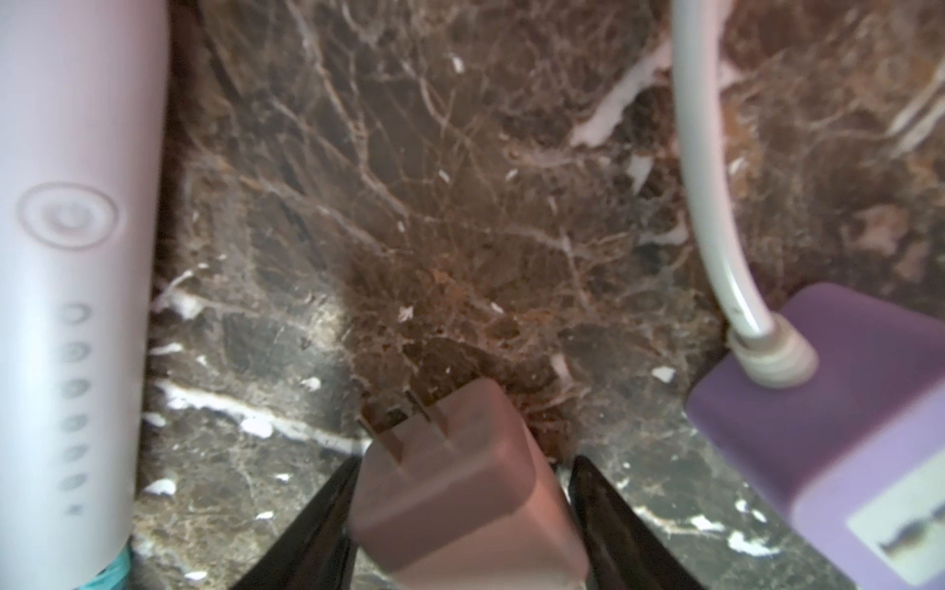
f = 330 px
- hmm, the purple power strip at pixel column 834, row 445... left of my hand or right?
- Right
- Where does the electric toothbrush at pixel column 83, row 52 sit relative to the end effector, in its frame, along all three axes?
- Left 55 mm, up 95 mm, back 5 mm
